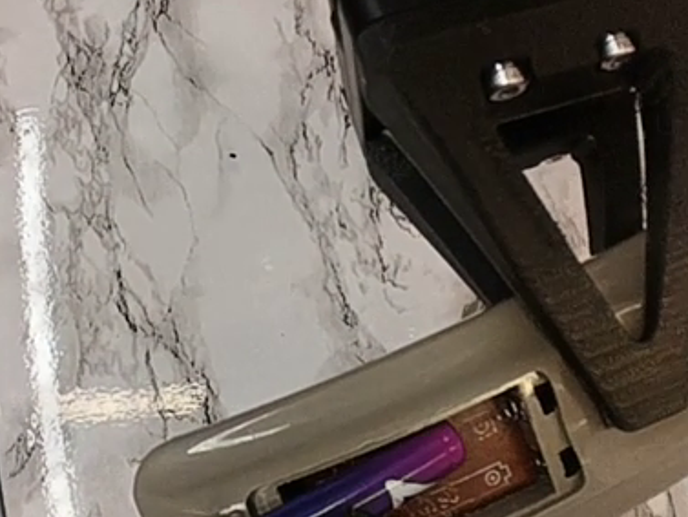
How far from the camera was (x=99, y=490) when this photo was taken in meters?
0.264

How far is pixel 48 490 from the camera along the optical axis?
0.259 metres

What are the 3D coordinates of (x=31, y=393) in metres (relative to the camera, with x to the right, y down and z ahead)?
(-0.144, 0.065, 0.264)

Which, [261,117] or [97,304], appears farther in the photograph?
[261,117]

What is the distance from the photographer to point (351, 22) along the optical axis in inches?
3.78

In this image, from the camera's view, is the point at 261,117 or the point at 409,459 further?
the point at 261,117

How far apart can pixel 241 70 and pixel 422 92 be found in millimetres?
234

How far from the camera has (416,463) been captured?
10.4 cm

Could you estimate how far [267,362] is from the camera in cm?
28.7

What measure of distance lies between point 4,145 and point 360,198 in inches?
7.12

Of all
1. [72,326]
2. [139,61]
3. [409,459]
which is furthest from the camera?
[139,61]

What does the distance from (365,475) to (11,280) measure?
233 millimetres

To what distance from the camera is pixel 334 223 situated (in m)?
0.302

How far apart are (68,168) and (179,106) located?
6.3 cm

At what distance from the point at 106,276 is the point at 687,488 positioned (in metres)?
0.340

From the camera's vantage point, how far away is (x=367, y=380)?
11.1 cm

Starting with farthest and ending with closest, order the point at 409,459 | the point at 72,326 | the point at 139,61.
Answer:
the point at 139,61
the point at 72,326
the point at 409,459

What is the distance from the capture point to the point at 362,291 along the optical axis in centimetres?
29.9

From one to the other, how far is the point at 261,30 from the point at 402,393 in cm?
25.3

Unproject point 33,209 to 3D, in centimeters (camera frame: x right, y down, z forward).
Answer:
(-14.9, -2.3, 27.7)

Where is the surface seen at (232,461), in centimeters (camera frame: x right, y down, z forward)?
(-1.9, 3.6, 10.6)

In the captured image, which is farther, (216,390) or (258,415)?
(216,390)

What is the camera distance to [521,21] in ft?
0.299
